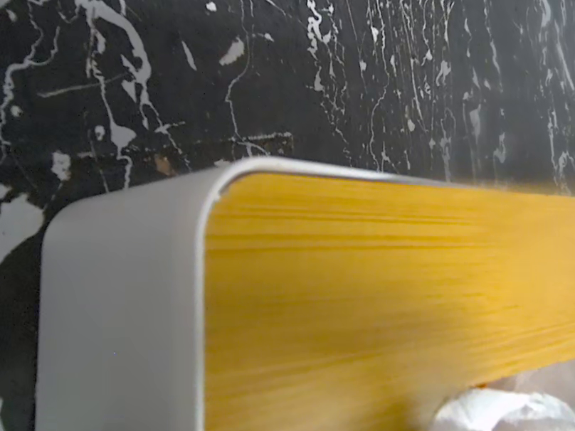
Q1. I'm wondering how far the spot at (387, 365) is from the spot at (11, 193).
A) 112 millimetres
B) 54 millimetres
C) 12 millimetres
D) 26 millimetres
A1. A

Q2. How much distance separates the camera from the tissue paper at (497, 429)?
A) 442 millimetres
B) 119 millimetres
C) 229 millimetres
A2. B

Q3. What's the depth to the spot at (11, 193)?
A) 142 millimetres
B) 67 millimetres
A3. A

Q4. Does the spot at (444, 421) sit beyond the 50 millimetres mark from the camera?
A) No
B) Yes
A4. B

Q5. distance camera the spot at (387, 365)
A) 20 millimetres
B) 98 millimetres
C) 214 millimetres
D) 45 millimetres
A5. B

